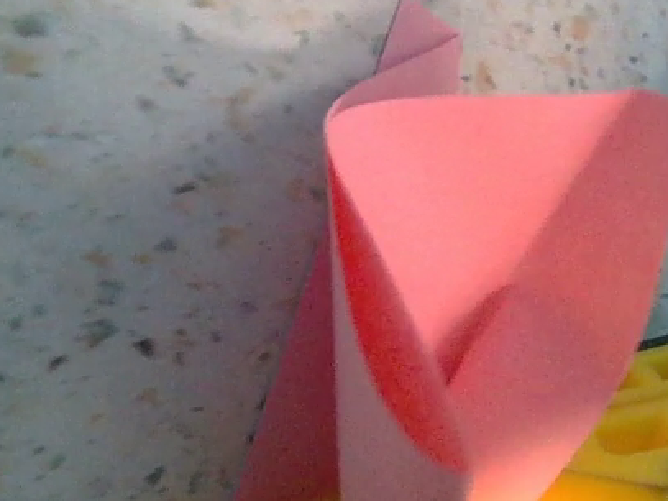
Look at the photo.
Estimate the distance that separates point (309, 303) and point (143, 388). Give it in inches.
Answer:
about 1 inch
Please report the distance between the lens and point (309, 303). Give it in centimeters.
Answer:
about 9 centimeters
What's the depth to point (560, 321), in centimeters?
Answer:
about 9 centimeters
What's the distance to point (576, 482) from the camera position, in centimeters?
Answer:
about 8 centimeters
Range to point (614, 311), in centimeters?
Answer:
about 9 centimeters
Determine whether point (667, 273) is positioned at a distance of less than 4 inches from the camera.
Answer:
nope
